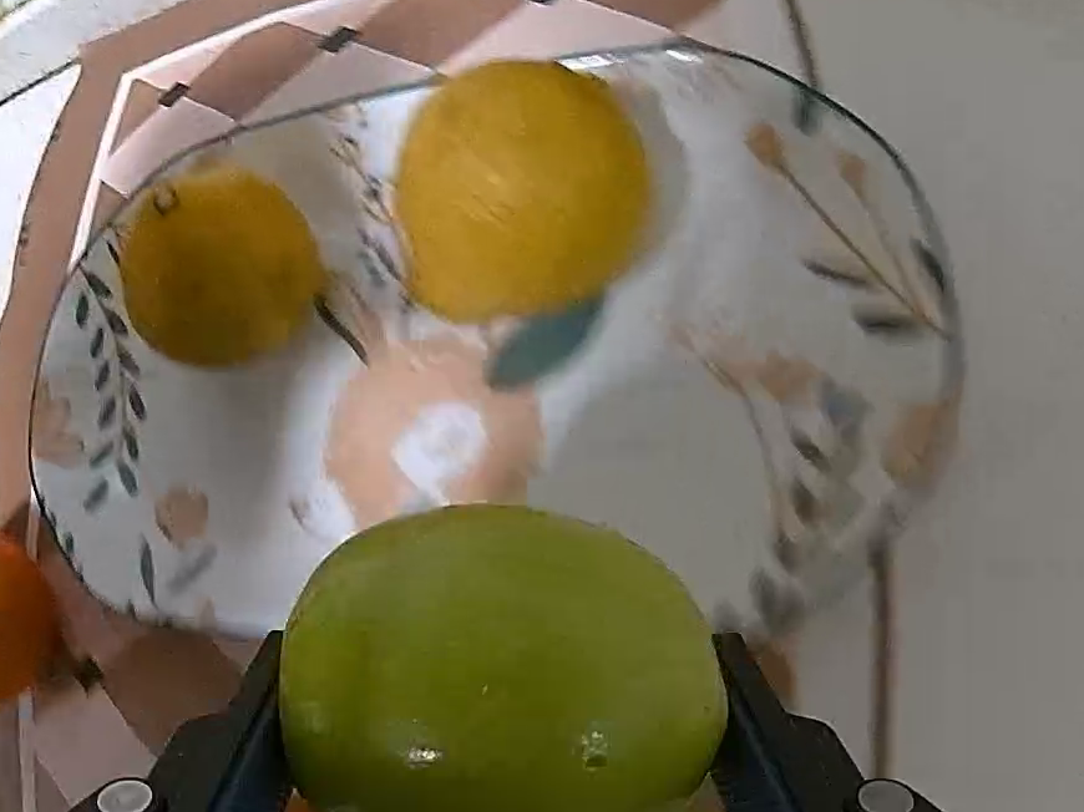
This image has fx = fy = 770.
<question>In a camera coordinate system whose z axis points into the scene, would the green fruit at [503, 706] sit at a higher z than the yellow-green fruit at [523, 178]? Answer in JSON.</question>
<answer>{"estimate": "no"}</answer>
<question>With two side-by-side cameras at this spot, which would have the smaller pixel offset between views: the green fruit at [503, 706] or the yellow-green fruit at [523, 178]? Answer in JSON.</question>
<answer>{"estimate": "the yellow-green fruit"}</answer>
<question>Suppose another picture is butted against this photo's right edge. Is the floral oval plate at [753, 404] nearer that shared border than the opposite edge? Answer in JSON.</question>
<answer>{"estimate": "yes"}</answer>
